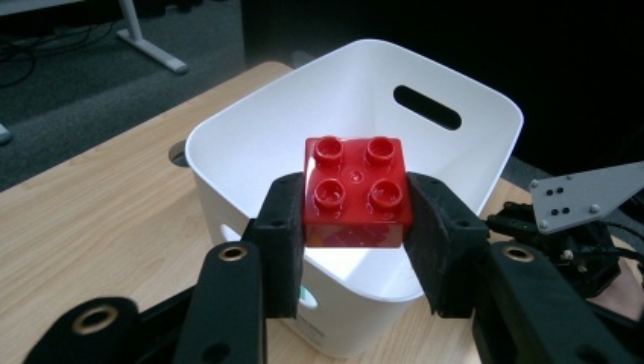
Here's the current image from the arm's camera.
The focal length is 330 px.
Input: how far point (x=75, y=102) from point (x=132, y=38)
Give it in centimetres.
Output: approximately 49.5 cm
Input: Tell me the distance between point (x=325, y=293) and point (x=410, y=340). Give it in centimetres.
Output: approximately 15.9 cm
Input: Let me know the depth of point (x=154, y=181). Give it in centimetres.
Output: approximately 36.9 cm
Input: Give an estimate of the distance between point (x=380, y=276) and point (x=438, y=88). Give it in centimetres.
Output: approximately 20.1 cm
Input: I want to know how far point (x=380, y=276) is from the camera. Give it in centimetres.
Output: approximately 32.6 cm
Input: How far is point (x=325, y=293) from me, looking through this camera, in centimetres?
Output: approximately 18.1 cm
Input: What's the z-distance of point (x=75, y=102) from the camera, in centimetres?
Output: approximately 136.1 cm
Input: Depth reading at point (x=438, y=88), in centimetres?
Output: approximately 34.0 cm
